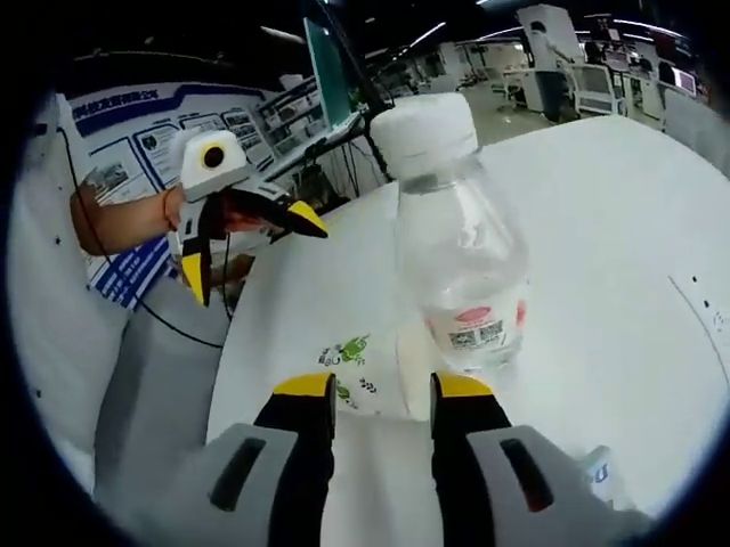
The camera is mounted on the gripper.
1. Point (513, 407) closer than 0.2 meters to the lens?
yes
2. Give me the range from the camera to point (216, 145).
17.3 centimeters
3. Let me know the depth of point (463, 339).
9.4 centimeters
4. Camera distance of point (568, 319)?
14.8 centimeters
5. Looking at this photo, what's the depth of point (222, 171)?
19.7 centimeters
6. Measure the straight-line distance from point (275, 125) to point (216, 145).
469.7 centimeters
